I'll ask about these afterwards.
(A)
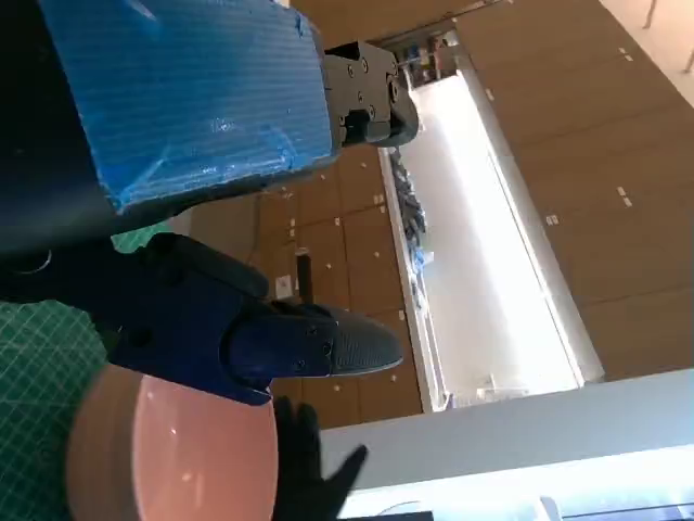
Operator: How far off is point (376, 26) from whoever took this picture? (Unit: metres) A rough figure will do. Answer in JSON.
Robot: {"value_m": 3.3}
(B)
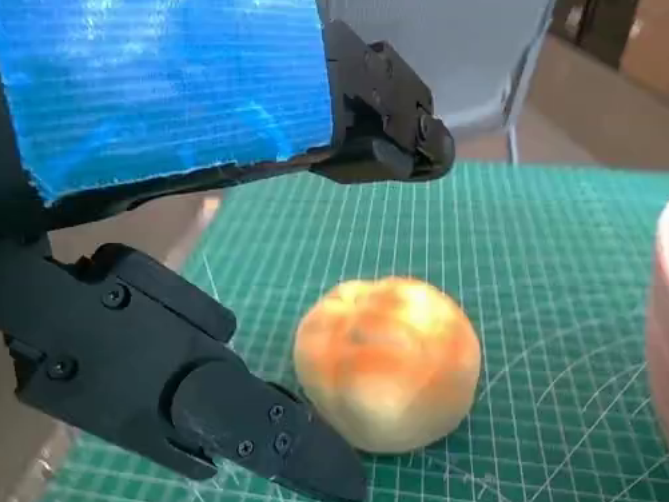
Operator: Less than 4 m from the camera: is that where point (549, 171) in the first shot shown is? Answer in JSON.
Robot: {"value": true}
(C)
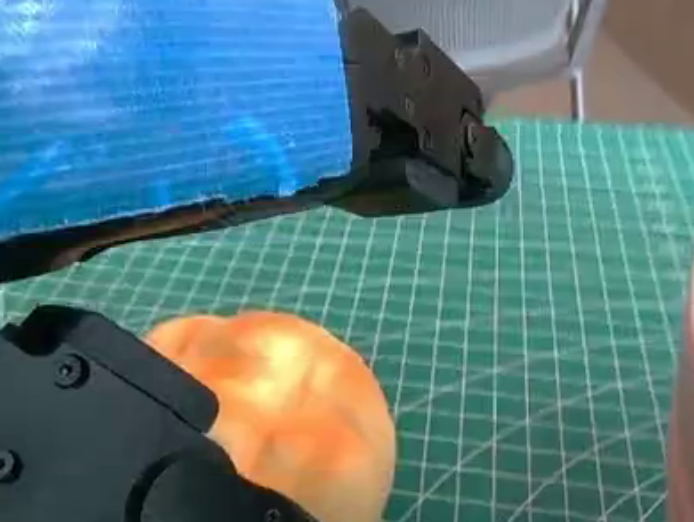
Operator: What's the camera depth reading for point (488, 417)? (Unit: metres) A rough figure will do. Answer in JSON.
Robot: {"value_m": 0.2}
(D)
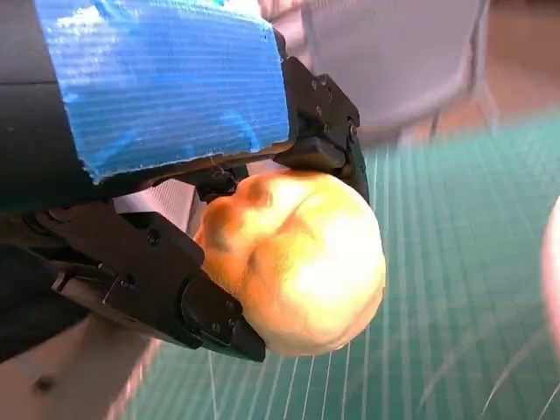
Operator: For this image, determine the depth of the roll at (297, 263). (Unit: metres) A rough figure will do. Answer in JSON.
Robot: {"value_m": 0.1}
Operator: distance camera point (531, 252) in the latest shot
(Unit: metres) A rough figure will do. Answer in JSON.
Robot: {"value_m": 0.2}
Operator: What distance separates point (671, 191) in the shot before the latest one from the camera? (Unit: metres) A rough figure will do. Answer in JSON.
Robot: {"value_m": 0.3}
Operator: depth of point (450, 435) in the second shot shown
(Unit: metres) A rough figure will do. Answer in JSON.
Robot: {"value_m": 0.2}
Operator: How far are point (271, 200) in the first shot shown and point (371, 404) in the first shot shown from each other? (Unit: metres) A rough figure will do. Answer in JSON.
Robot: {"value_m": 1.4}
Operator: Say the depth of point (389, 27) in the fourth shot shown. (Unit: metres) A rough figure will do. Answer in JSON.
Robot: {"value_m": 0.7}
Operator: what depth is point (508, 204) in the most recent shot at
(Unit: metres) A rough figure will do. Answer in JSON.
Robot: {"value_m": 0.2}
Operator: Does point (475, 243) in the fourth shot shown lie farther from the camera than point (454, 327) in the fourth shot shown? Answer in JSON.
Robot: {"value": true}
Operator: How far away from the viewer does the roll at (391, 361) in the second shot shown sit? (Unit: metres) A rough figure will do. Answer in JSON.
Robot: {"value_m": 0.2}
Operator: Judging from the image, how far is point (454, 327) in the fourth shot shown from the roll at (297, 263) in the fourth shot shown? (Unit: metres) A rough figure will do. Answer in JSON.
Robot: {"value_m": 0.1}
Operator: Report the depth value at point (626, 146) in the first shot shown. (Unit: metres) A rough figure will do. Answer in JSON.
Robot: {"value_m": 2.1}
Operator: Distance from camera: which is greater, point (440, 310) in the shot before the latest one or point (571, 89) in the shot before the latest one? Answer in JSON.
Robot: {"value": "point (571, 89) in the shot before the latest one"}
